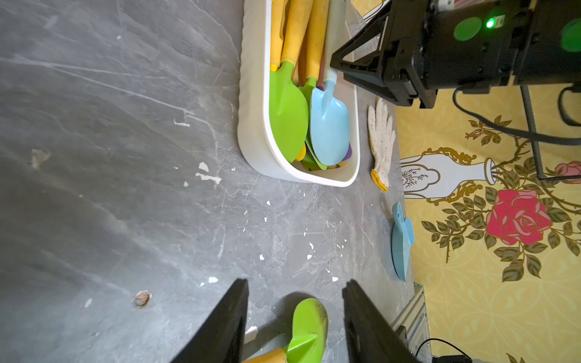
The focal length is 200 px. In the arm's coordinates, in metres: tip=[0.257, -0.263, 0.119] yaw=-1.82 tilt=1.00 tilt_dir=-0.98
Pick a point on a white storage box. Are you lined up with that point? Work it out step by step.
White storage box: at (263, 155)
Spot straight below the gripper: (195, 260)
Error right in the picture ≈ 0.034 m
Error up in the picture ≈ 0.084 m
Picture right, in the arm's axes = (cos(yaw), sin(yaw)) = (cos(-1.82), sin(-1.82)) = (-0.247, -0.969)
Picture up, in the arm's axes = (-sin(yaw), cos(yaw)) = (0.969, -0.247)
Move = error right × picture right + error up × picture up = 0.034 × (-0.247, -0.969) + 0.084 × (0.969, -0.247) = (0.073, -0.054) m
New position = tip + move = (0.257, -0.263) + (0.073, -0.054) = (0.330, -0.317) m
Distance to move = √(0.073² + (-0.054)²) = 0.091 m
Lined up (within 0.02 m)? 0.091 ≥ 0.02, so no
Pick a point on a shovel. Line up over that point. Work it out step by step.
Shovel: at (329, 112)
Spot straight below the gripper: (195, 260)
Error right in the picture ≈ 0.138 m
Error up in the picture ≈ 0.161 m
Picture right, in the arm's axes = (cos(yaw), sin(yaw)) = (cos(-1.82), sin(-1.82)) = (-0.247, -0.969)
Picture up, in the arm's axes = (-sin(yaw), cos(yaw)) = (0.969, -0.247)
Move = error right × picture right + error up × picture up = 0.138 × (-0.247, -0.969) + 0.161 × (0.969, -0.247) = (0.122, -0.173) m
New position = tip + move = (0.257, -0.263) + (0.122, -0.173) = (0.379, -0.436) m
Distance to move = √(0.122² + (-0.173)²) = 0.212 m
Lined up already (within 0.02 m)? 0.212 ≥ 0.02, so no
